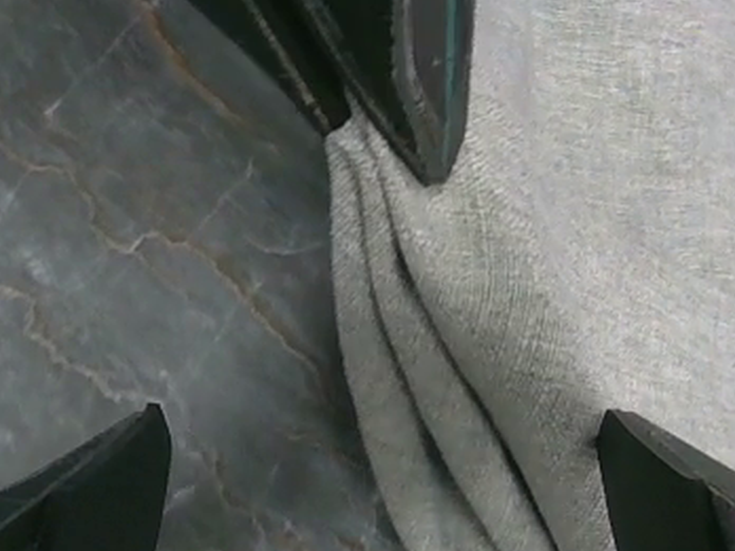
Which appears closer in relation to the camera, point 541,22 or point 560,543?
point 560,543

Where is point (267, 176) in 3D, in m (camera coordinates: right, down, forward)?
(-0.023, -0.023, 0.196)

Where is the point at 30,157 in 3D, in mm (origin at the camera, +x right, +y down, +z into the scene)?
(-70, -24, 175)

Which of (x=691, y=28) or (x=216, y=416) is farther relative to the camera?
(x=691, y=28)

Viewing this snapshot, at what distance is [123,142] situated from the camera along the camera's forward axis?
184 mm

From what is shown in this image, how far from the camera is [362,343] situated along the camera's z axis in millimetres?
172

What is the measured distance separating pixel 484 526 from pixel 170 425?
0.07 metres

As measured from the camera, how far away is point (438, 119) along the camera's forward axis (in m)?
0.13

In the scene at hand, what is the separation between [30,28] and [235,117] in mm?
47

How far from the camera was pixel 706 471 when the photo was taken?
109 mm

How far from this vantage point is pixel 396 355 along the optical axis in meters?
0.17

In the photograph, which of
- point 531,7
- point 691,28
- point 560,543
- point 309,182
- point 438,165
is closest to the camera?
point 438,165

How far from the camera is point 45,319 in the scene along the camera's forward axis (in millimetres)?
169

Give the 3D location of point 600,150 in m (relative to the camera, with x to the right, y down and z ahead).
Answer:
(0.065, -0.035, 0.231)

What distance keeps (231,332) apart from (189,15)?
7.5 cm

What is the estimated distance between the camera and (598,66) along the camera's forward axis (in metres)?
0.23

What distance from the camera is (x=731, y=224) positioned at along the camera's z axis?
0.822 ft

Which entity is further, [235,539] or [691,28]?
[691,28]

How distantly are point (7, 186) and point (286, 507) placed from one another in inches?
3.52

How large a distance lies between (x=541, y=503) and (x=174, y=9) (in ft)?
0.46

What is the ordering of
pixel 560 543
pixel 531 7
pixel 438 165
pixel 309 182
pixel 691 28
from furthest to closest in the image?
pixel 691 28, pixel 531 7, pixel 309 182, pixel 560 543, pixel 438 165

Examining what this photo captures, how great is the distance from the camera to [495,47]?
20.9 cm

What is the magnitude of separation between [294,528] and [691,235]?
0.14 metres
